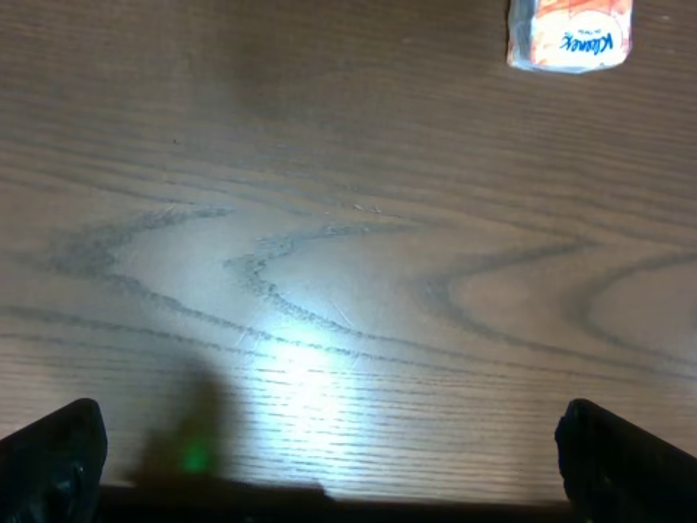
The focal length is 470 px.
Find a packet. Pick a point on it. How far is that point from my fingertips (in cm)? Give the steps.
Where the fingertips would meet: pixel (321, 429), depth: about 9.5 cm
Packet: pixel (571, 34), depth: about 22.6 cm
Ahead = object depth - fingertip depth = 22.6 - 9.5 = 13.1 cm
Right of the fingertips: about 12.0 cm
Down from the fingertips: about -14.5 cm
Straight-line distance = sqrt(ahead^2 + right^2 + down^2) = sqrt(13.1^2 + 12.0^2 + (-14.5)^2) = 22.9 cm
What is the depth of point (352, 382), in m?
0.302
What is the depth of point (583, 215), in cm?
28.5
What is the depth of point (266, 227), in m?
0.267
